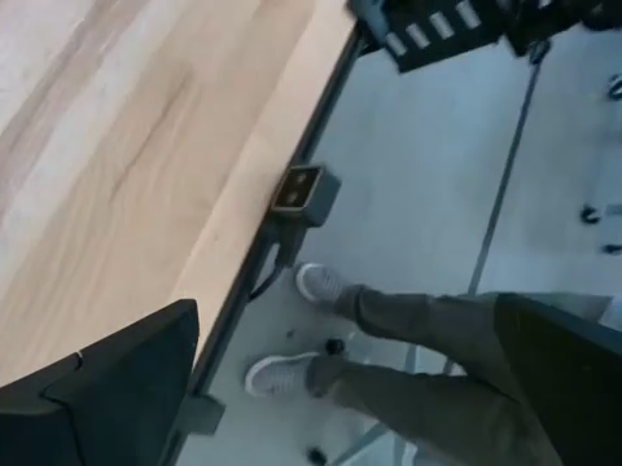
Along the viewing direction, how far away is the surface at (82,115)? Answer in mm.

274 millimeters

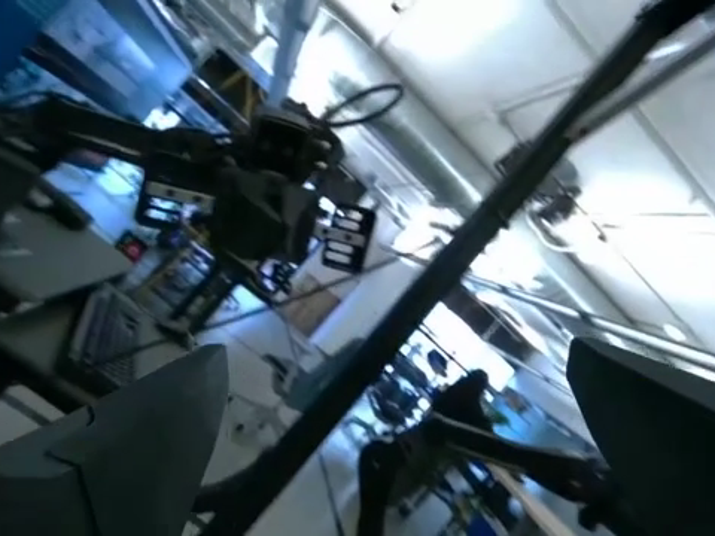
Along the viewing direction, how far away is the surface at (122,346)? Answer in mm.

1004 millimeters

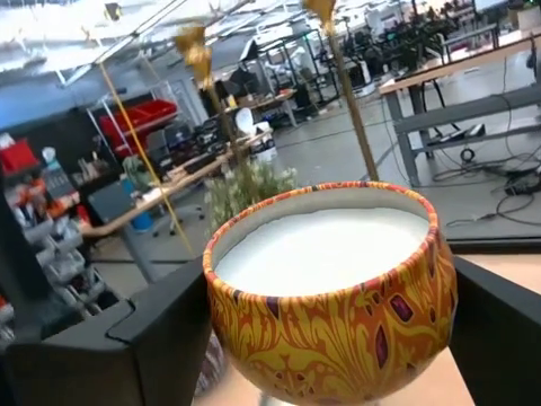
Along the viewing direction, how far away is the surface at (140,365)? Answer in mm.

63 millimeters

